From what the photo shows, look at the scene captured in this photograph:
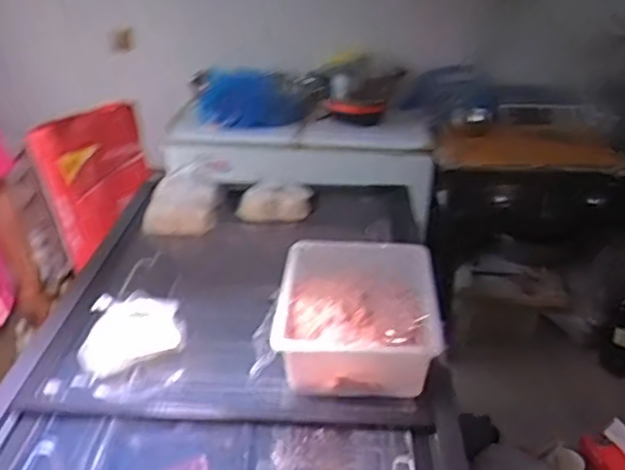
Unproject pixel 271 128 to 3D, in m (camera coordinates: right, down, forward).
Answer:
(-0.172, -0.441, 2.693)

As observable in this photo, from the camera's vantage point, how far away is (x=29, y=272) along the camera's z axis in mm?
1603

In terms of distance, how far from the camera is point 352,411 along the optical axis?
1.207 meters

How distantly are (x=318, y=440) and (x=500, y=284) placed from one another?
1645 millimetres

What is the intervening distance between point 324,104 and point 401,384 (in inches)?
67.56

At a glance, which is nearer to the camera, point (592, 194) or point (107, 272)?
point (107, 272)

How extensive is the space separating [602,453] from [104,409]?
1117 millimetres

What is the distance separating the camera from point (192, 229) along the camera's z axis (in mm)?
1796

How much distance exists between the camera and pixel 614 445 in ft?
4.937

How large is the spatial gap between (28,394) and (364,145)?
1.813 m

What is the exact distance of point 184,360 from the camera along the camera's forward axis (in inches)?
52.06

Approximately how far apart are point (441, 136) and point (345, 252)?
3.639 feet

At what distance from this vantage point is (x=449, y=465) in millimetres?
1060

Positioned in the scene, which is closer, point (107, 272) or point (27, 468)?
point (27, 468)

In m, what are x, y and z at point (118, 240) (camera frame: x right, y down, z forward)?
(-0.528, 0.015, 1.764)

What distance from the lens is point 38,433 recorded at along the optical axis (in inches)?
46.22

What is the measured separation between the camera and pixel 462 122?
2.472 meters

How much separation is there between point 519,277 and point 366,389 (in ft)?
5.907

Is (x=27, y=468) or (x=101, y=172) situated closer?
(x=27, y=468)

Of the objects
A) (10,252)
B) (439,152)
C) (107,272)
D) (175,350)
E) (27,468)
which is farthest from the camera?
(439,152)

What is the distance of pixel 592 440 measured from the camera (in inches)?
60.87

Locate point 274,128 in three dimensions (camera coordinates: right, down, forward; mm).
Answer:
(-160, -443, 2703)

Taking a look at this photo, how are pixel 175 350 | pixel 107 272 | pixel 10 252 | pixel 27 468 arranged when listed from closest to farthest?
pixel 27 468, pixel 175 350, pixel 10 252, pixel 107 272
